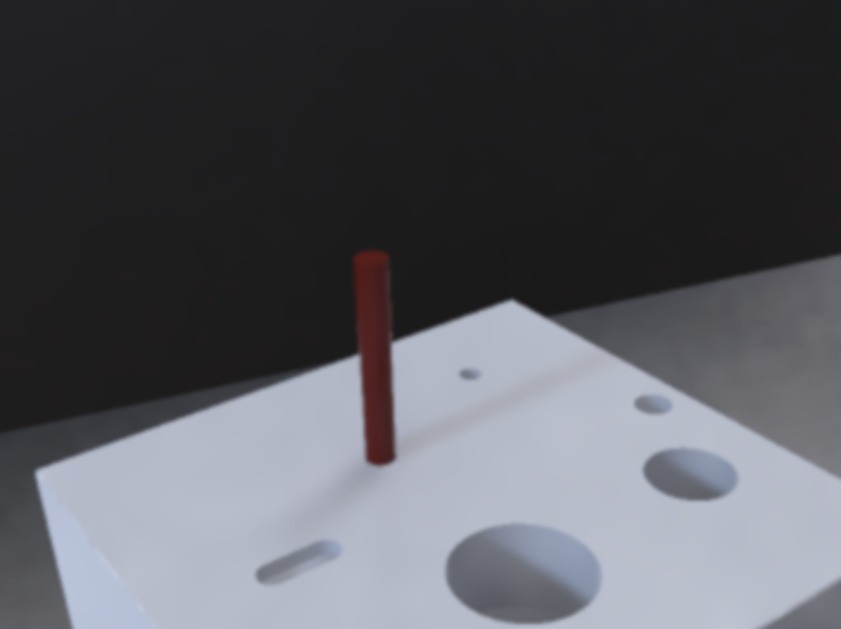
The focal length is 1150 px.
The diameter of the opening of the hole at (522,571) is 1.2 in.
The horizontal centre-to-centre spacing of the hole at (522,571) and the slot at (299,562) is 1.8 in.
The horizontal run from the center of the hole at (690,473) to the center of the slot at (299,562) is 3.6 in.
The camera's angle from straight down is 63°.
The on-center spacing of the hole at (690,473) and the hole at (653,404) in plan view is 1.2 in.
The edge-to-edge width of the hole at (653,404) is 0.4 in.
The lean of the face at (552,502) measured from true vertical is 90°.
